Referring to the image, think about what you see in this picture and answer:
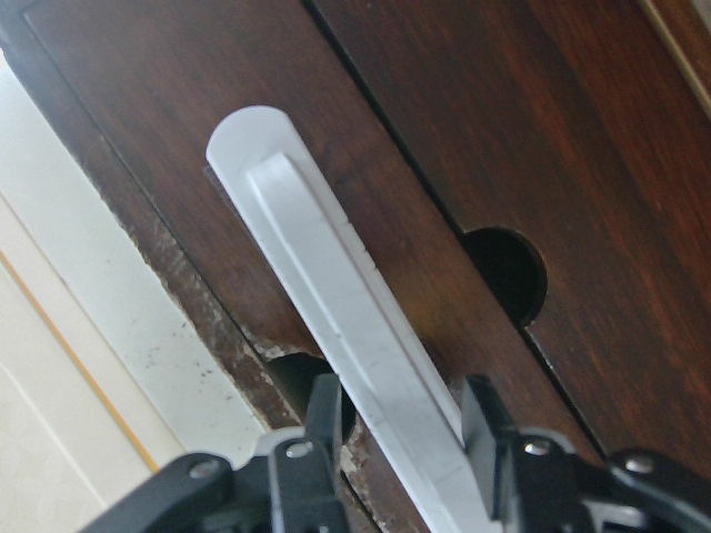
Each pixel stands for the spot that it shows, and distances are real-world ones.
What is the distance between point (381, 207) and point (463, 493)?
0.089 metres

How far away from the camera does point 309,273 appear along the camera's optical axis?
0.137 meters

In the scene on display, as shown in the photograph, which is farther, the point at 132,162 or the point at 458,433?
the point at 132,162

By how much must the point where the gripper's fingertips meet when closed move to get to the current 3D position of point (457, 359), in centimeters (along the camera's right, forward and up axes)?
(1.9, 1.4, 0.7)

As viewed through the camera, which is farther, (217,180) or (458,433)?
(217,180)

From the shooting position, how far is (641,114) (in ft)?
0.573

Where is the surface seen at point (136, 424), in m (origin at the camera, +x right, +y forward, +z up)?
(-0.077, 0.174, -0.054)

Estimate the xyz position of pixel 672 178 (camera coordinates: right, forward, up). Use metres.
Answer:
(0.105, 0.176, 0.029)

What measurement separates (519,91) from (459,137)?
2.5 centimetres

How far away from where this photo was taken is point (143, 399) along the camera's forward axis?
17.4cm

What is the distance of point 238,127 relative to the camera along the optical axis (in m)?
0.155

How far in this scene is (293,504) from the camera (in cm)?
8.3

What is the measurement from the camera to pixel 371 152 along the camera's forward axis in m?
0.169

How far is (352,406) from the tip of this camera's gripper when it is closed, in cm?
2.0

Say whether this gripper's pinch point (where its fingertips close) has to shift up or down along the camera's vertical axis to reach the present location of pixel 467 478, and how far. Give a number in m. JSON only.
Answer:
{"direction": "down", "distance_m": 0.018}

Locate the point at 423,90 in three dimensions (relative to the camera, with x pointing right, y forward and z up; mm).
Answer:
(19, 170, 57)

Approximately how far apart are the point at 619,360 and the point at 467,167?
8.4cm

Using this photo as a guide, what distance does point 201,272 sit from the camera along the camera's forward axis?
0.167 meters

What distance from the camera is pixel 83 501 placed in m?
0.176

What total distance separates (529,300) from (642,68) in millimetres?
87

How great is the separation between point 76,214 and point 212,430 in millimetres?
84

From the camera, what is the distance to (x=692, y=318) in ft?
0.588

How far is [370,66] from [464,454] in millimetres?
122

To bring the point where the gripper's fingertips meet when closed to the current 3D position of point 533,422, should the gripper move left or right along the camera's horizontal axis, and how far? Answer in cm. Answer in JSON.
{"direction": "right", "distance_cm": 4.6}
